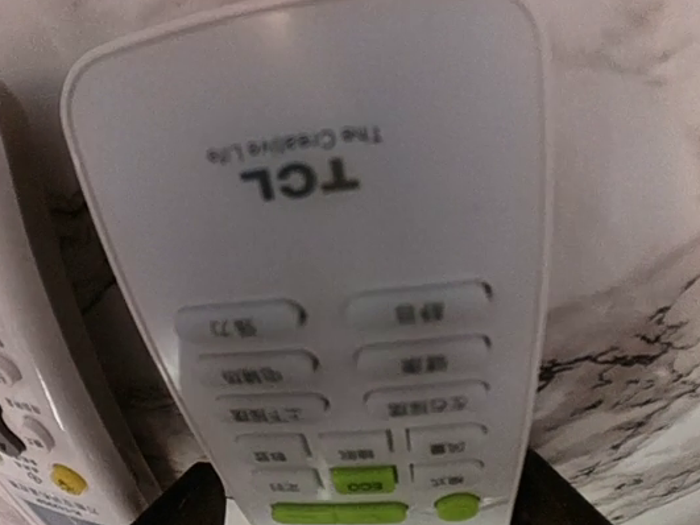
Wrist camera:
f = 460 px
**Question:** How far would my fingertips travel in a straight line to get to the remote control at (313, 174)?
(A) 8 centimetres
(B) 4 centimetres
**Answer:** A

